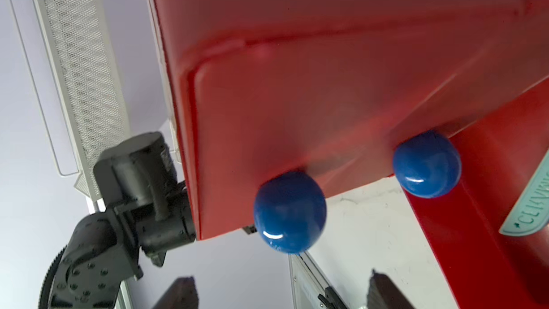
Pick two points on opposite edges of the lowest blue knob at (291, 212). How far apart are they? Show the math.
Real span ≈ 2.9 cm
Edge pixels: (254, 212), (326, 212)
Span in pixels = 326 - 254 = 72 px
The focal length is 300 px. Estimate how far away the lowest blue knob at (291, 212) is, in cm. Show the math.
Depth = focal length * real span / span in pixels = 300 * 2.9 / 72 = 12.1 cm
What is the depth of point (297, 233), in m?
0.117
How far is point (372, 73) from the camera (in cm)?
6.6
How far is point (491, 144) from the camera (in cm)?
23.1
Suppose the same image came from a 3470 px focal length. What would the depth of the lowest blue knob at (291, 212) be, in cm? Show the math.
Depth = focal length * real span / span in pixels = 3470 * 2.9 / 72 = 139.8 cm
